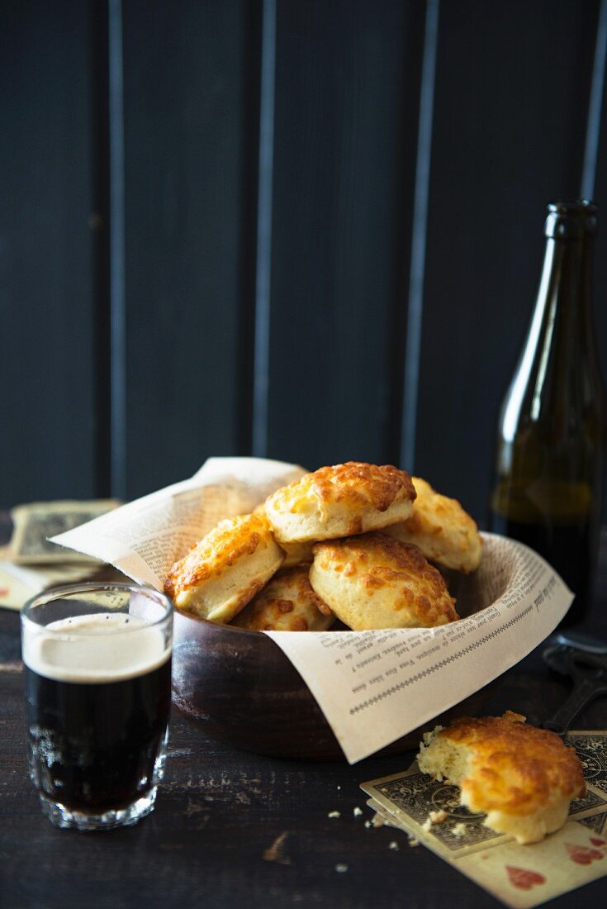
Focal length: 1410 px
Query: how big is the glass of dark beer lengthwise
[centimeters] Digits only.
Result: 10.4
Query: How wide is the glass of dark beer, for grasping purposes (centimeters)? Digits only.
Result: 6.1
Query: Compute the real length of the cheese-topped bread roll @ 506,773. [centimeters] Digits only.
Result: 6.9
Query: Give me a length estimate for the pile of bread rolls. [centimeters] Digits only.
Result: 15.2
